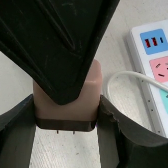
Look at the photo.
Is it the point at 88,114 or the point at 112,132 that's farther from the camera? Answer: the point at 88,114
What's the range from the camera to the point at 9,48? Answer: approximately 78 millimetres
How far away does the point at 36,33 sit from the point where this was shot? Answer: approximately 80 millimetres
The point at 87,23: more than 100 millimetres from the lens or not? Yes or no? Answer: no
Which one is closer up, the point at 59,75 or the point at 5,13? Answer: the point at 5,13
